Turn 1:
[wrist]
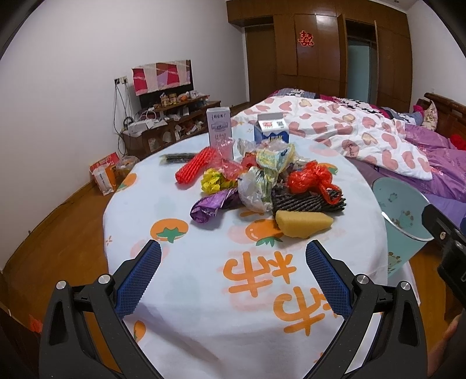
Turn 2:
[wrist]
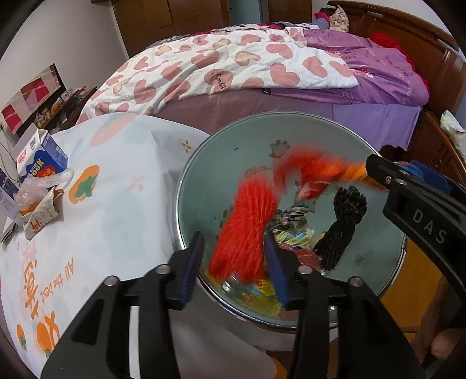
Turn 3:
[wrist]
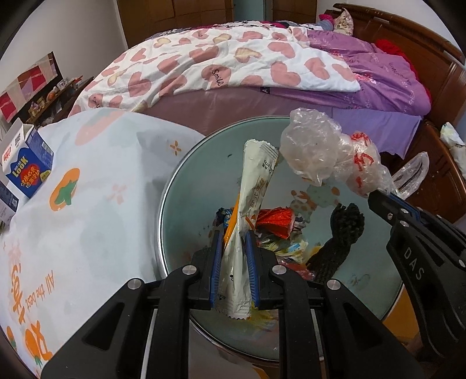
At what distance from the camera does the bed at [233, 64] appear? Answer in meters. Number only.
0.530
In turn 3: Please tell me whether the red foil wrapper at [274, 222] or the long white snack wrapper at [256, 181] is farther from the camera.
red foil wrapper
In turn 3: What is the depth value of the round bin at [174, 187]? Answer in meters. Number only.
0.146
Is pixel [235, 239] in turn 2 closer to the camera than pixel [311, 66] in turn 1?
Yes.
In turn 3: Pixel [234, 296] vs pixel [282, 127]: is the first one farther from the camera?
No.
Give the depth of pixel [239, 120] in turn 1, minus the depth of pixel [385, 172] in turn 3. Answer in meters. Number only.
0.952
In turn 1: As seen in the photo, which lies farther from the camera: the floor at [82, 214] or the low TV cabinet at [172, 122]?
low TV cabinet
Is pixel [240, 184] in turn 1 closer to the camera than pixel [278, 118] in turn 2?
No.
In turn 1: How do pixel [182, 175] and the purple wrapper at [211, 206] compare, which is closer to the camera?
purple wrapper at [211, 206]
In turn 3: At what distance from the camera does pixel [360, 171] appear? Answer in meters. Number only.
0.108
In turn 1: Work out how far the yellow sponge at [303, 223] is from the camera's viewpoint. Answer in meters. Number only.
0.227
